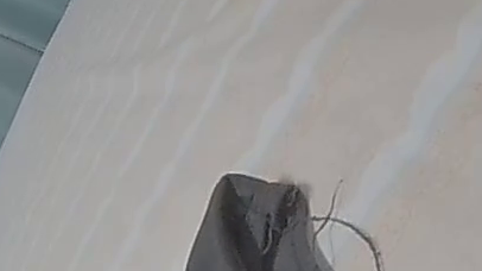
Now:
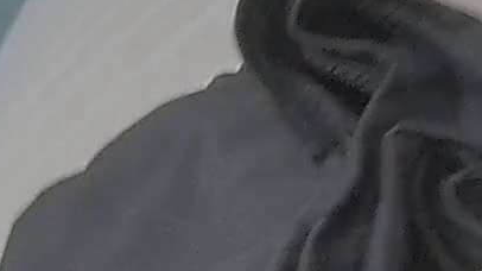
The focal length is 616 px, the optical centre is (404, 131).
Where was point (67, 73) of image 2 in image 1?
out of view
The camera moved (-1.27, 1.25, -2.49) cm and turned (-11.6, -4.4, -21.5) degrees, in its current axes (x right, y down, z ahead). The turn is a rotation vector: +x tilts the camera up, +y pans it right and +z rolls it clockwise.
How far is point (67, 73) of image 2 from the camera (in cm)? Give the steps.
Same point in image 1: out of view, so can't triangulate
Depth ≈ 56.3 cm
